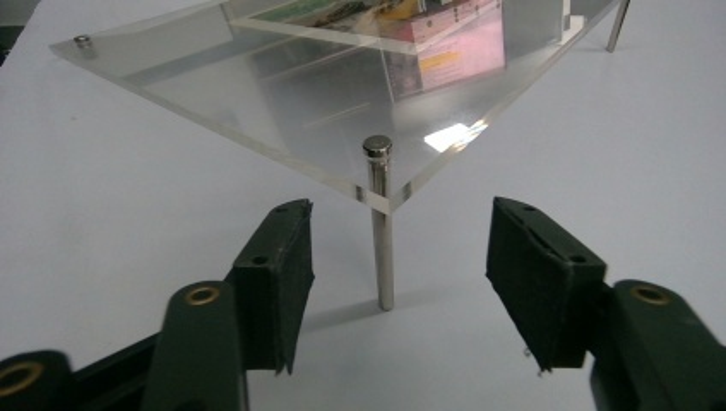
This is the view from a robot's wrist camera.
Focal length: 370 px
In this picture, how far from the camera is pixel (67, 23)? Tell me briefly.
Pixel (67, 23) has a depth from the camera of 24.6 cm.

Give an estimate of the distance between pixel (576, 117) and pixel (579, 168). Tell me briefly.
The distance separating pixel (576, 117) and pixel (579, 168) is roughly 5.1 cm.

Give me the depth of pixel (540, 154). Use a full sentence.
As far as I can tell, pixel (540, 154) is 20.8 cm from the camera.

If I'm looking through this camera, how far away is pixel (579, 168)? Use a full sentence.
Seen from the camera, pixel (579, 168) lies at a depth of 20.3 cm.

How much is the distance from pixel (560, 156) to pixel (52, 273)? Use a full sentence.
Pixel (52, 273) lies at a distance from pixel (560, 156) of about 24.2 cm.

